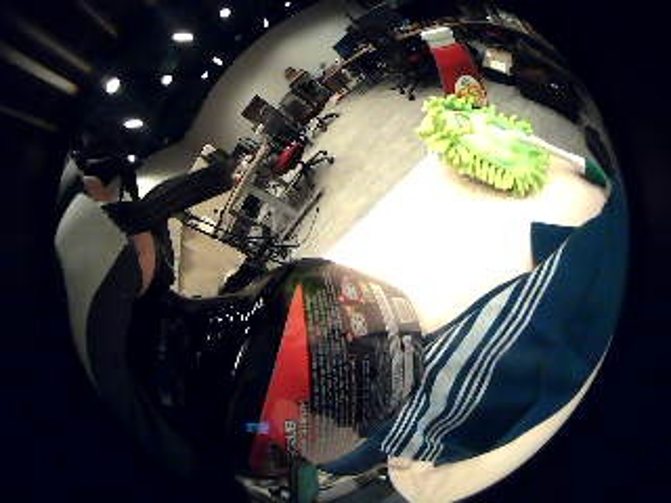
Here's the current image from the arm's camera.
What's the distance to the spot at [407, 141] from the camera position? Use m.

The spot at [407, 141] sits about 1.119 metres away.

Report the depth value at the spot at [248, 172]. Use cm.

About 115.9 centimetres.

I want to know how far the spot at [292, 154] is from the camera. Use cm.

Roughly 152.9 centimetres from the viewpoint.

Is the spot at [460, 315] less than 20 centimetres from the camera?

yes

